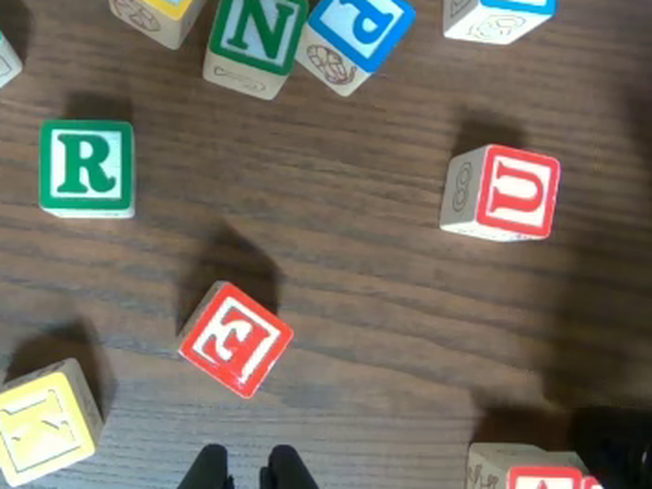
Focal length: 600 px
Q: In the actual world, the yellow block at (39, 417) is how far from the red-faced block at (235, 338)? A rough figure will do.
A: 69 mm
Q: Give me the depth of the red-faced block at (235, 338). A rough figure will do.
A: 204 mm
Q: Does the red-faced block at (235, 338) measure less than 10 mm from side to side?
A: No
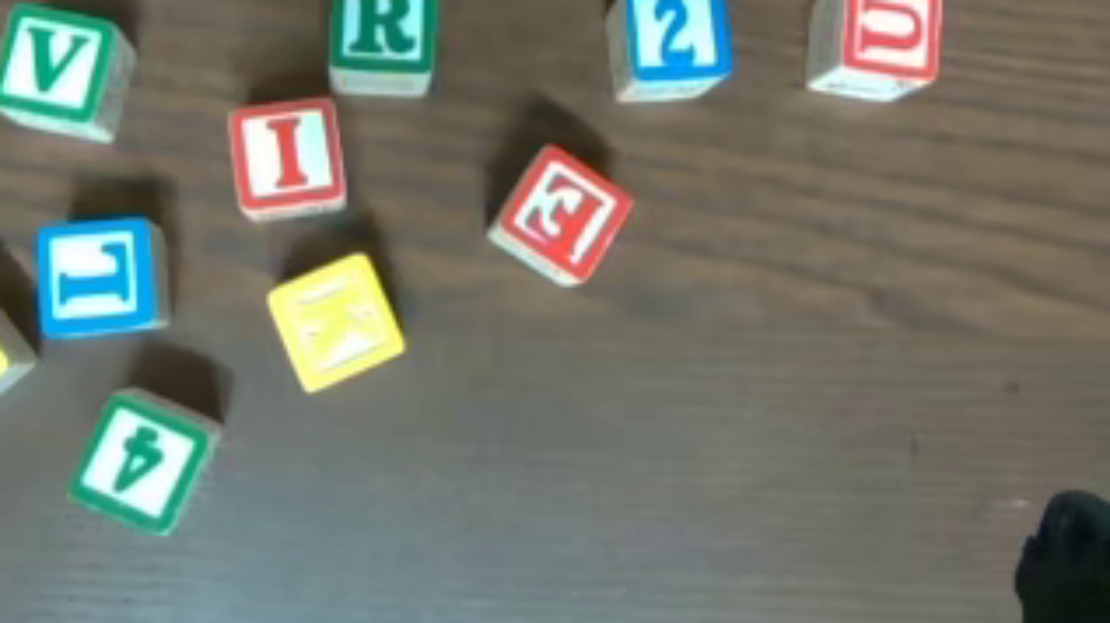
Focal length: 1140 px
Q: Give me the depth of the yellow block at (330, 302). A rough figure will do.
A: 315 mm
Q: Does the yellow block at (330, 302) measure less than 16 mm from side to side?
A: No
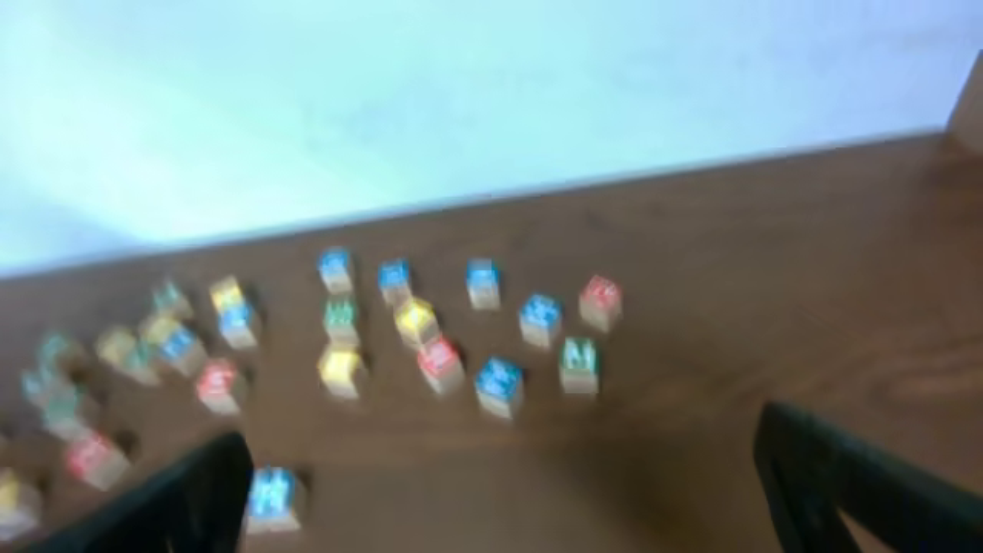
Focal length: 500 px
Q: Give me the depth of the block at (499, 377). A rough figure will do.
A: 424 mm
